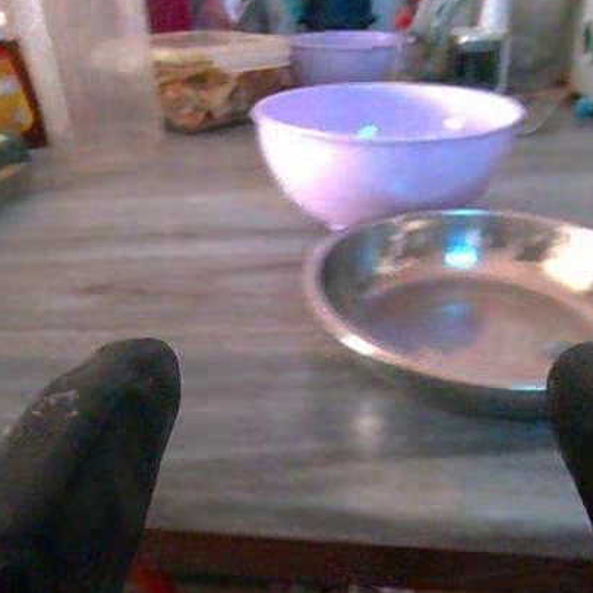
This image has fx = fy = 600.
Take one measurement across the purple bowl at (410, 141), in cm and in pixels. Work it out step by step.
Actual size ~ 14.7 cm
Edges: (269, 168), (518, 121)
Size in the image = sqrt((518 - 269)**2 + (168 - 121)**2) = 253 px
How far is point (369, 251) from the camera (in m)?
0.300
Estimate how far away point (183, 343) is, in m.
0.273
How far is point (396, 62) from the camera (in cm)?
63.2
